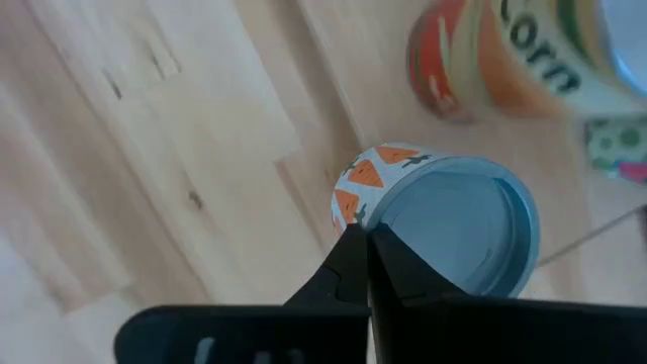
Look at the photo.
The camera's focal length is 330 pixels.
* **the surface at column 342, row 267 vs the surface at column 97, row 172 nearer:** the surface at column 342, row 267
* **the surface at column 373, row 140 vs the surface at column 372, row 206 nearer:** the surface at column 372, row 206
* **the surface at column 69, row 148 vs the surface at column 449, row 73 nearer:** the surface at column 449, row 73
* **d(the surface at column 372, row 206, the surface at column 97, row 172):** 0.175 m
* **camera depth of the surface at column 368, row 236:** 0.097 m
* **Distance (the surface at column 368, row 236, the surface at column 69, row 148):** 0.191 m
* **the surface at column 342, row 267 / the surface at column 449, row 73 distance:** 0.115 m
